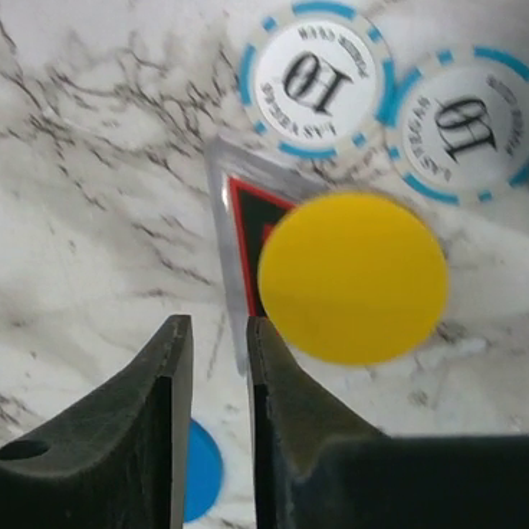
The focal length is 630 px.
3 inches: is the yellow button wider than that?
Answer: nope
